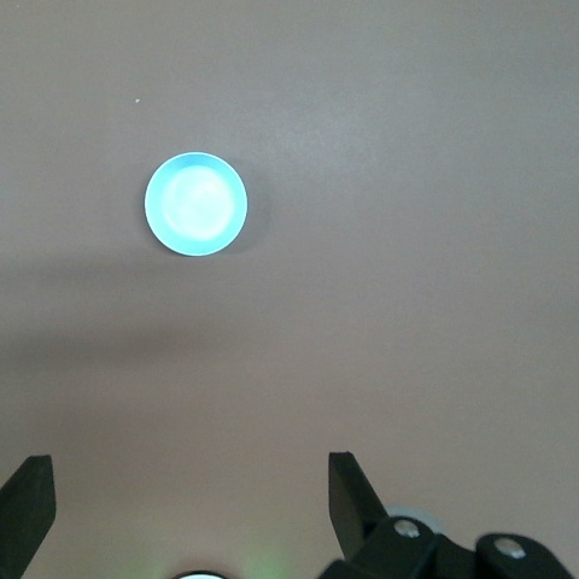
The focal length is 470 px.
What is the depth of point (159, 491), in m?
0.664
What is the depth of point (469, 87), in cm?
55.2
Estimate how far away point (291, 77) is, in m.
0.551
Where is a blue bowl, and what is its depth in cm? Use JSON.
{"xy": [197, 193], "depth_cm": 57.2}
